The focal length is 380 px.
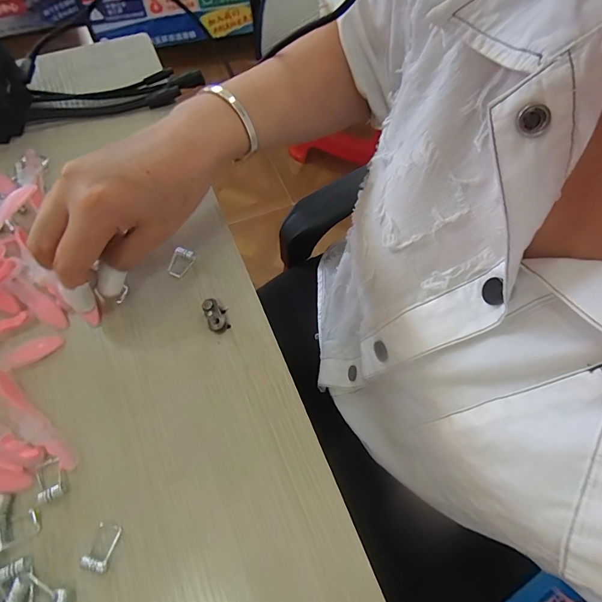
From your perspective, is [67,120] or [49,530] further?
[67,120]

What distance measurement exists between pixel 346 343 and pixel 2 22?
1.824 m

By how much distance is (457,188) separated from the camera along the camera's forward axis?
0.202 meters

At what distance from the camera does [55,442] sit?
229mm

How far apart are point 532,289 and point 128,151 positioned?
0.234 metres

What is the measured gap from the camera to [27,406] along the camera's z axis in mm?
236

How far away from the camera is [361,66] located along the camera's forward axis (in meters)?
0.297

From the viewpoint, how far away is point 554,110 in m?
0.137

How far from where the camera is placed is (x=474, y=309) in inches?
8.00

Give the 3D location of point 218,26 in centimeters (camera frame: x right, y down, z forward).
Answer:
(-30.2, -100.3, 137.2)

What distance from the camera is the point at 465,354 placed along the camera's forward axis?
20.6cm

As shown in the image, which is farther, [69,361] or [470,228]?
[69,361]

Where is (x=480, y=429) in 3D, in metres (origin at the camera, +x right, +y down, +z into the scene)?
(0.094, 0.068, 0.198)

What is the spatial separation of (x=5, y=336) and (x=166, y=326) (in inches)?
4.26

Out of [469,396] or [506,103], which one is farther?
[469,396]

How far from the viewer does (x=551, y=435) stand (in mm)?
173

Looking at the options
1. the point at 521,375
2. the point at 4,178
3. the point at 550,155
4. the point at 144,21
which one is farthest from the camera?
the point at 144,21

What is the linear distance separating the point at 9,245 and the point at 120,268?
0.108 m

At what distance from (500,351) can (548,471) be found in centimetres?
5.7

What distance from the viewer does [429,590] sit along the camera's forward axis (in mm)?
505

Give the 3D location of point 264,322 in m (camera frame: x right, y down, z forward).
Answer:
(-0.027, 0.015, 0.272)

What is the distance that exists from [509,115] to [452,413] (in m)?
0.151

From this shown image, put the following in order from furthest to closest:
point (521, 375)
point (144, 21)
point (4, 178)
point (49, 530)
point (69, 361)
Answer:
1. point (144, 21)
2. point (4, 178)
3. point (69, 361)
4. point (49, 530)
5. point (521, 375)
